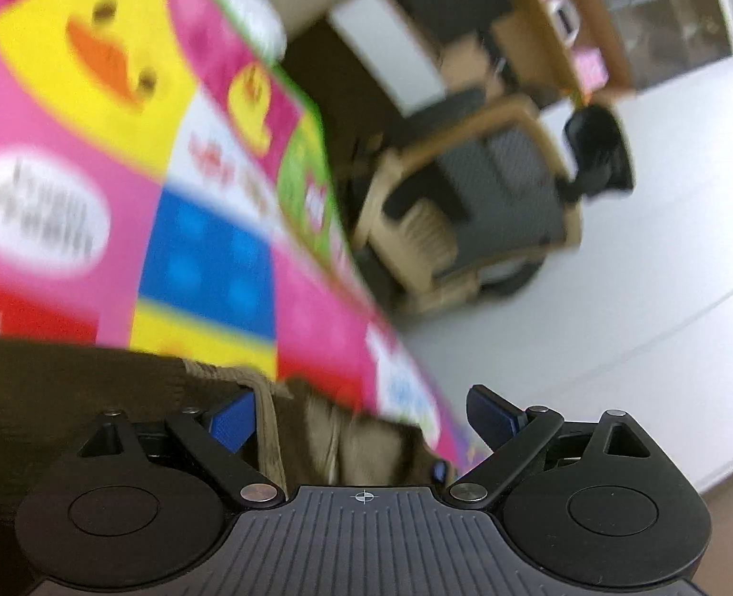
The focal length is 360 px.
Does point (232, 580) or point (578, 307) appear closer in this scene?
point (232, 580)

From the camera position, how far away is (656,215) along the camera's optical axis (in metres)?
0.80

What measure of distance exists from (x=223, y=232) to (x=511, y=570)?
0.767 ft

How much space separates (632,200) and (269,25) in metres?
1.15

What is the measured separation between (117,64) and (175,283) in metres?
0.20

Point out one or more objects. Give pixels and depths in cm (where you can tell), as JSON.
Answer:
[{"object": "colourful play mat", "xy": [210, 255], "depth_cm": 20.4}, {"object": "brown sweater", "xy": [77, 393]}, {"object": "office chair", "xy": [486, 203], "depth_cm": 81.8}]

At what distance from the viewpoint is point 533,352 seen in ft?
2.81

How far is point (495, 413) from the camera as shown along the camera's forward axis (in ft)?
0.37

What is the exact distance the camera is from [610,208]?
92.6 centimetres

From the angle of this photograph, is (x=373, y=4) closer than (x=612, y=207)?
Yes

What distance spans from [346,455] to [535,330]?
824mm

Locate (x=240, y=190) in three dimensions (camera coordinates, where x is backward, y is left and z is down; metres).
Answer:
(-0.271, 0.104, -0.088)

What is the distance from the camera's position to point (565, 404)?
0.73m

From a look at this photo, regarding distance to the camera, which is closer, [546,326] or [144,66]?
[144,66]

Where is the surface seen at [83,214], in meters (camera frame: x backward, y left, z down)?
(-0.135, 0.143, -0.043)

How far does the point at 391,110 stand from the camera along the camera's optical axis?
107.9 cm

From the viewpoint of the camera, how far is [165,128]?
8.96 inches

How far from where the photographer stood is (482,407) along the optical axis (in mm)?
123
